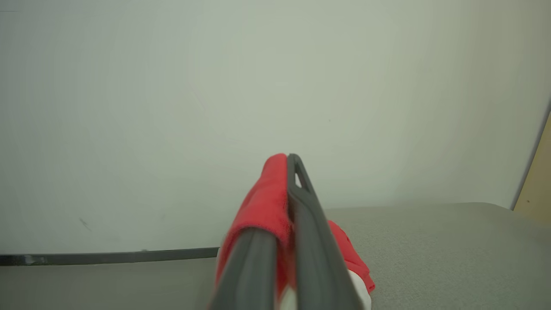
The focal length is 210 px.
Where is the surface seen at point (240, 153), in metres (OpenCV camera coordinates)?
(-0.127, 0.001, 0.774)

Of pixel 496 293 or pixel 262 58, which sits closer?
pixel 496 293

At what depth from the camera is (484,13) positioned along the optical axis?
823 mm

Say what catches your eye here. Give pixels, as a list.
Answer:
- red fabric (262, 202)

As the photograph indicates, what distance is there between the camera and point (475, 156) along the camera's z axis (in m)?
1.06

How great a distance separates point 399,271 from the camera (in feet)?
1.48

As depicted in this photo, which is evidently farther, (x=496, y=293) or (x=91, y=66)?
(x=91, y=66)

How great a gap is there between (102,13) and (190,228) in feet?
2.42

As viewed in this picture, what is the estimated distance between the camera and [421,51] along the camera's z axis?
2.677 ft

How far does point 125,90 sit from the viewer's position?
2.084ft

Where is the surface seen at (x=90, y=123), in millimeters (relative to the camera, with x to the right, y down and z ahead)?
(-570, -91, 637)

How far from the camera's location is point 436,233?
2.027ft

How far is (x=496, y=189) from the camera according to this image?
3.930ft

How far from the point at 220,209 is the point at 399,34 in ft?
3.08

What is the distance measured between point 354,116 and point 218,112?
0.51m

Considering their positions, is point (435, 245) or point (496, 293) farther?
point (435, 245)

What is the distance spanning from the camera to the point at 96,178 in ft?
2.24

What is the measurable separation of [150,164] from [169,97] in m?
0.23
